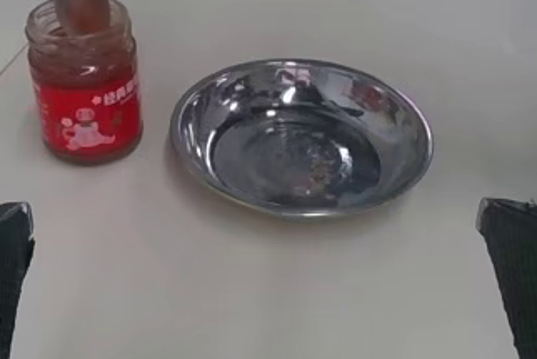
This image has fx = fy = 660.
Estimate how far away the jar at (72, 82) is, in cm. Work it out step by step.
Real size: about 5.3 cm
Edges: (34, 85), (135, 78)
Apparent size = sqrt((135 - 34)^2 + (85 - 78)^2) = 101 px
Depth = focal length * real size / apparent size = 660 * 5.3 / 101 = 34.6 cm
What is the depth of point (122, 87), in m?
0.346
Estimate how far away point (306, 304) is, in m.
0.293
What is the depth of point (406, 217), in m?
0.335
